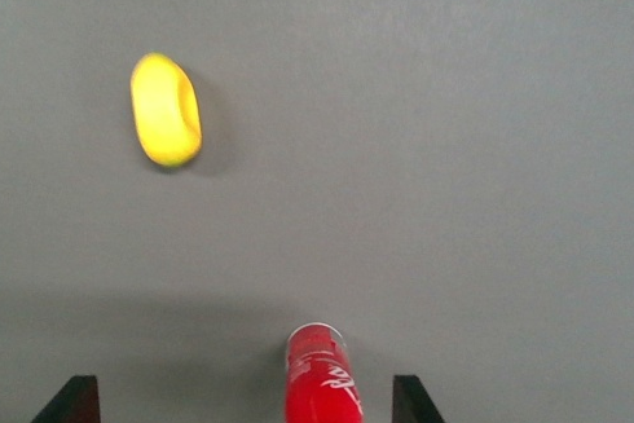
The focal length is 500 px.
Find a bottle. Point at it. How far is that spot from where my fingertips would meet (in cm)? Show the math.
Where the fingertips would meet: at (239, 385), depth ≈ 15.5 cm
Bottle: at (324, 413), depth ≈ 29.0 cm
Ahead = object depth − fingertip depth = 29.0 − 15.5 = 13.5 cm
Right of the fingertips ≈ 4.1 cm
Down from the fingertips ≈ 6.3 cm
Total distance = √(ahead² + right² + down²) = √(13.5² + 4.1² + 6.3²) = 15.5 cm
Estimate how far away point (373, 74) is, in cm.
40.1
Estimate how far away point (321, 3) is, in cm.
39.4
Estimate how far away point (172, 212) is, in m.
0.42
